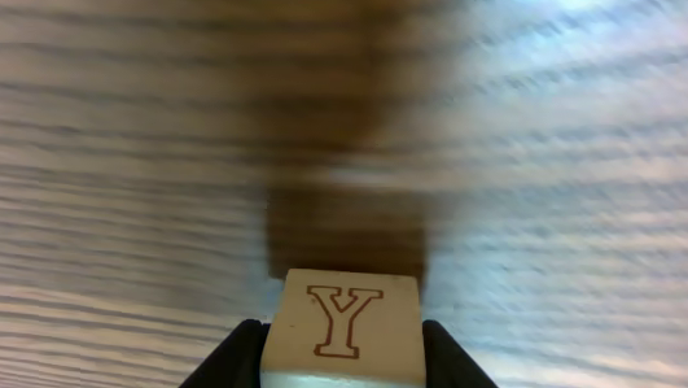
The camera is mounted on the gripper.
Looking at this photo, is point 642,84 or point 246,213 farther from where the picture was taken?
Point 246,213
What is the depth value of point 674,133 (cm)? Write numbers in words.
Eight centimetres
Measure the straight-line distance from point 674,133 to point 613,59. I need it in cm. Write numbers in words.
Two centimetres
Would you say point 498,94 sits under 10 centimetres away from the camera? Return a boolean.
True
Find the distance between point 253,104 and the camera. I need it in cm. Write numbers in words.
Nine centimetres
What's the distance between point 246,213 and point 264,326 (cm)? Write numbers in words.
Three centimetres
From this vantage point, how far off is point 264,326 (cm)? Write numbers in words.
Nine centimetres
